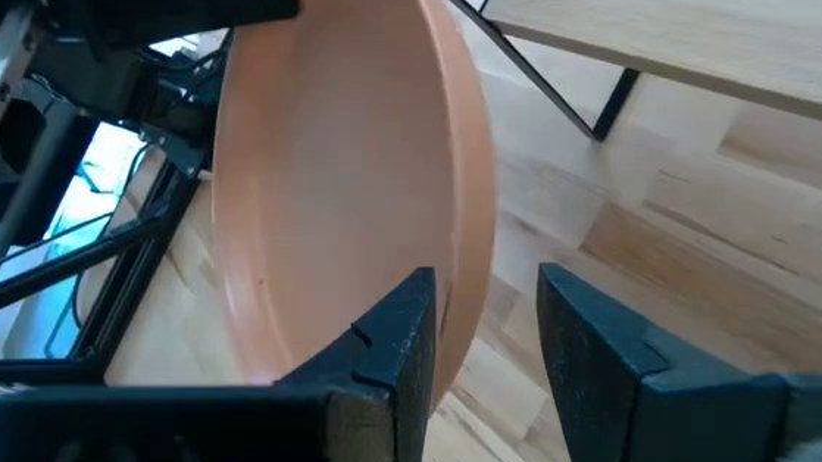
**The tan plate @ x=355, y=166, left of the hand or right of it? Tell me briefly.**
Easy: left.

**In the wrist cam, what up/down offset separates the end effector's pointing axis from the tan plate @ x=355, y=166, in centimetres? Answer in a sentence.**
Offset is 0.4 cm up.

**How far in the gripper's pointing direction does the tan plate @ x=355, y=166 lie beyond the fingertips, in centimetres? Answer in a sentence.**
The tan plate @ x=355, y=166 is 8.5 cm ahead.

